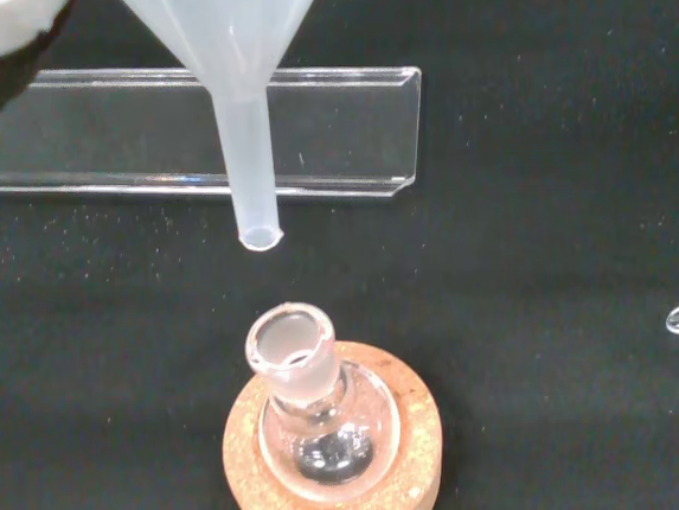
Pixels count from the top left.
In this image, the depth of the round-bottom flask seen at x=318, y=409 is roughly 22.5 centimeters.
Of the spot at x=442, y=401 and the spot at x=143, y=222, the one with the larger depth is the spot at x=143, y=222.
From the viewpoint of this photo, the spot at x=30, y=349 is 32.8 centimeters away.
The real-world distance between the round-bottom flask seen at x=318, y=409 and the spot at x=143, y=222 is approximately 18.7 centimeters.
From the lens, the spot at x=431, y=6 is about 47.7 centimeters away.
